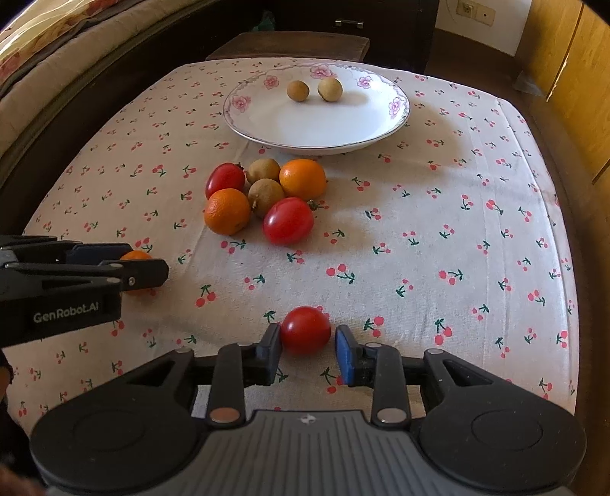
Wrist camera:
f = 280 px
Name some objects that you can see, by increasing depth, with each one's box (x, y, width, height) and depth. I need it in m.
1. brown longan fruit: [248, 178, 37, 41], 0.200 m
2. brown longan fruit: [246, 158, 34, 27], 0.213 m
3. brown longan fruit: [318, 77, 25, 25], 0.269 m
4. brown longan fruit: [287, 80, 23, 22], 0.271 m
5. white floral plate: [223, 63, 187, 92], 0.271 m
6. brown wooden stool: [205, 31, 164, 31], 0.394 m

